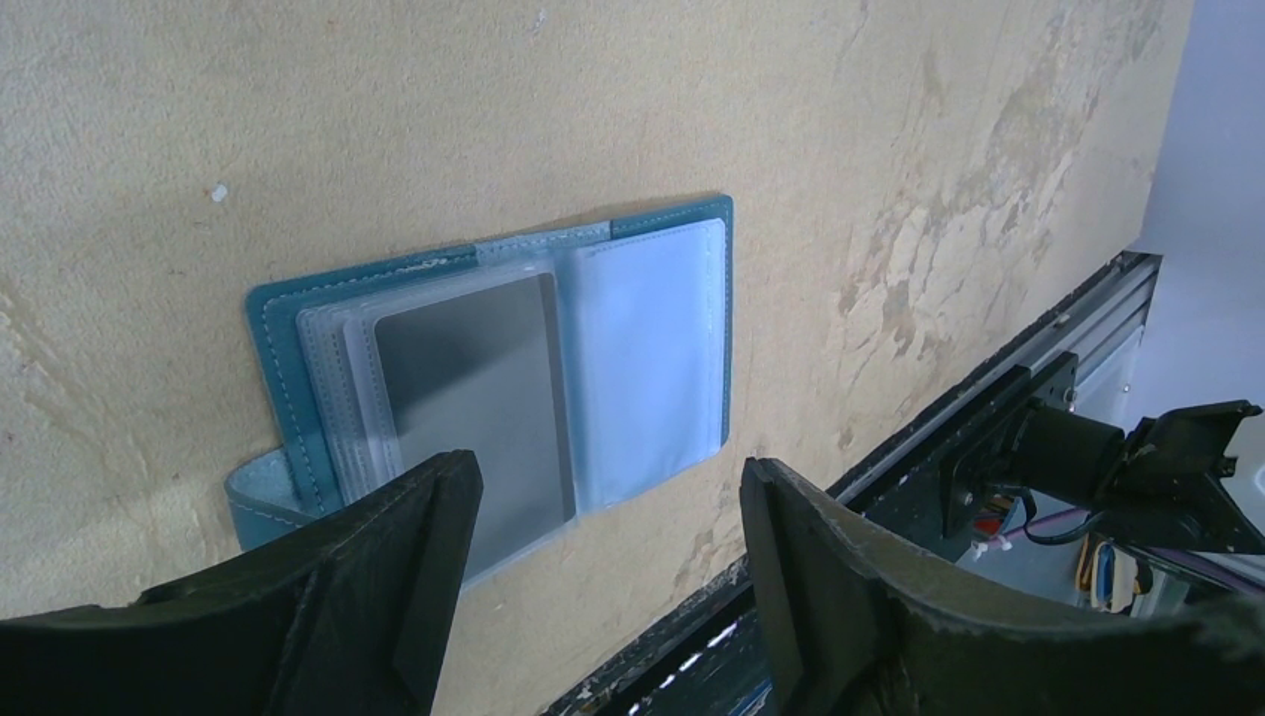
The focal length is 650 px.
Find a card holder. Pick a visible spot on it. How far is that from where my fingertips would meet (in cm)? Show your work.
Where the fingertips would meet: at (608, 467), depth: about 14.8 cm
Card holder: at (528, 349), depth: about 18.5 cm
Ahead = object depth - fingertip depth = 18.5 - 14.8 = 3.7 cm
Right of the fingertips: about -2.5 cm
Down from the fingertips: about -2.8 cm
Straight-line distance = sqrt(ahead^2 + right^2 + down^2) = sqrt(3.7^2 + (-2.5)^2 + (-2.8)^2) = 5.3 cm
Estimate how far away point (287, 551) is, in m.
0.086
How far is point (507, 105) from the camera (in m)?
0.174
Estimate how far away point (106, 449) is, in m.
0.139
